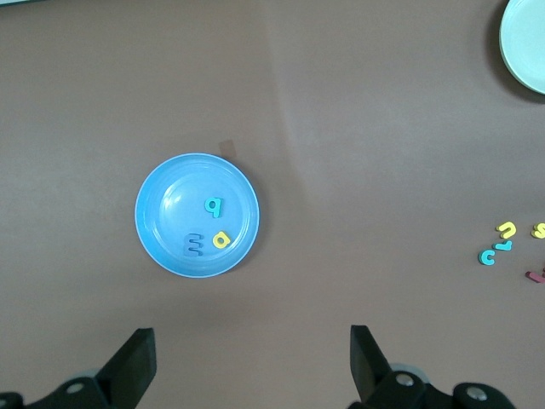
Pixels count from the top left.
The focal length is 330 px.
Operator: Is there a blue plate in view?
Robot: Yes.
